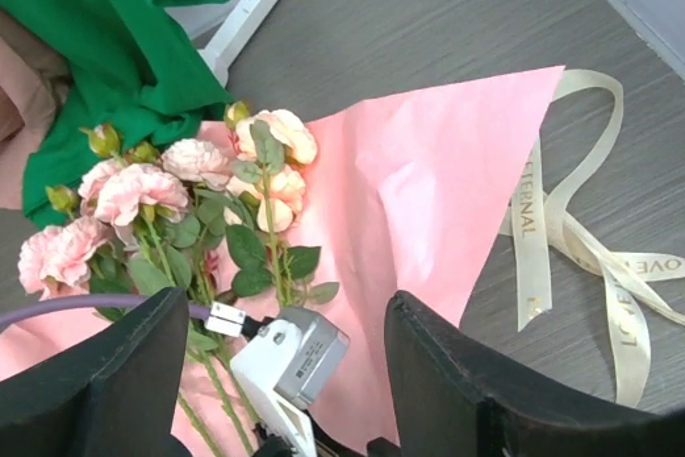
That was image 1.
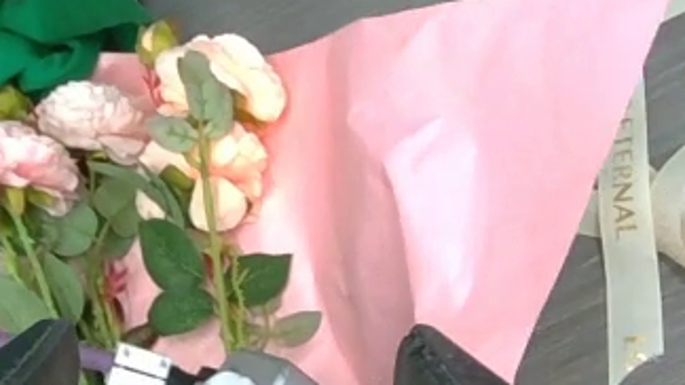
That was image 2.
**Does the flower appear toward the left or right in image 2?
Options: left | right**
left

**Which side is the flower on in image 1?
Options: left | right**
left

